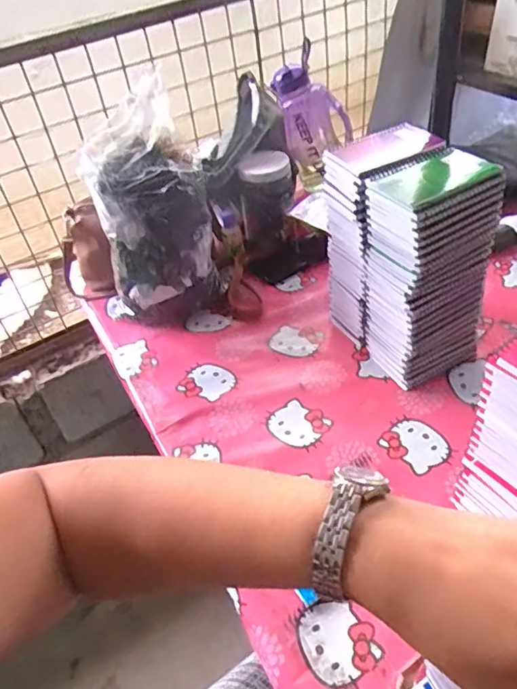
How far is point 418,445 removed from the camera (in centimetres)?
69.1

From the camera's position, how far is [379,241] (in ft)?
2.187

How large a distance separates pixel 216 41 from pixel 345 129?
12.83 inches

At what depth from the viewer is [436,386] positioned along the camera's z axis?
0.762 metres

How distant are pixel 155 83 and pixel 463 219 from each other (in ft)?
1.467

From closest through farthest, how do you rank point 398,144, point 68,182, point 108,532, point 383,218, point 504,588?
point 504,588 → point 108,532 → point 383,218 → point 398,144 → point 68,182

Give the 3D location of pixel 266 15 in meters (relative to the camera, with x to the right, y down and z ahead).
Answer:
(0.015, -0.637, 1.048)

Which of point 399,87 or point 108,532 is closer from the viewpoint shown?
point 108,532

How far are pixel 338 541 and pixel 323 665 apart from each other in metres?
0.351

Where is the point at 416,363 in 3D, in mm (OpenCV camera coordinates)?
(214, 26, 734)

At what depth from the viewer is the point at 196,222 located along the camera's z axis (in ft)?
2.695

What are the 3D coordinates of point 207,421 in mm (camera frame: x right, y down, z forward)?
(-72, 108, 759)

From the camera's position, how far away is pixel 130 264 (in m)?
0.853

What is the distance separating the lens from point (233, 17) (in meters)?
1.008

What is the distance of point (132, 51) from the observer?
0.952 meters

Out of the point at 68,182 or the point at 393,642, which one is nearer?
the point at 393,642

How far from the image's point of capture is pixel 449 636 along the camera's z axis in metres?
0.226

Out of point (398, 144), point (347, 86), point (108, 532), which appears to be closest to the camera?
point (108, 532)

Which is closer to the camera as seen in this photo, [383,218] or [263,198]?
[383,218]

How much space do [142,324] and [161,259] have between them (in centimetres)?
14.3

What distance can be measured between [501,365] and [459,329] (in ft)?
1.111

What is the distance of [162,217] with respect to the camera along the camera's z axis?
0.799 m

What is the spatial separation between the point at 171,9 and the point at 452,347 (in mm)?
737
